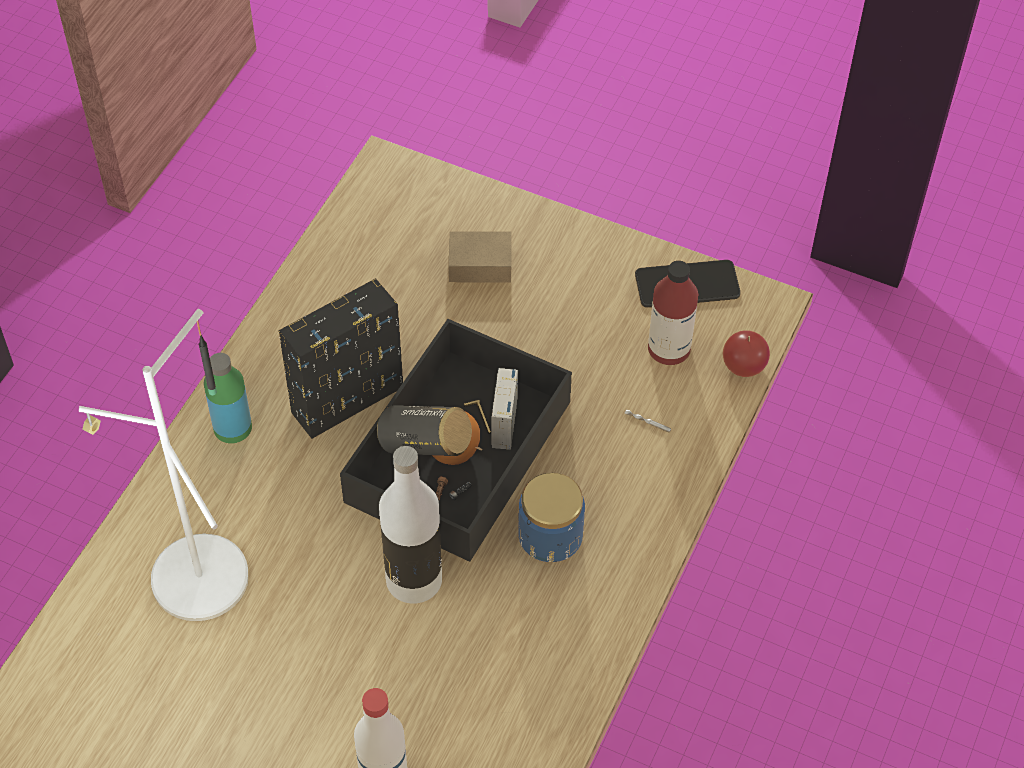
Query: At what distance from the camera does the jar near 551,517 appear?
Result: 250 cm
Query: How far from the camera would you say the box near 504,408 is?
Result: 262 cm
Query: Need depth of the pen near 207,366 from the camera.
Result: 229 cm
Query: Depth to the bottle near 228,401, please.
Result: 260 cm
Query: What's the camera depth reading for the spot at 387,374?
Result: 269 cm
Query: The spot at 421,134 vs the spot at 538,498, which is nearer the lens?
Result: the spot at 538,498
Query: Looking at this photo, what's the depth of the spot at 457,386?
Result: 274 cm
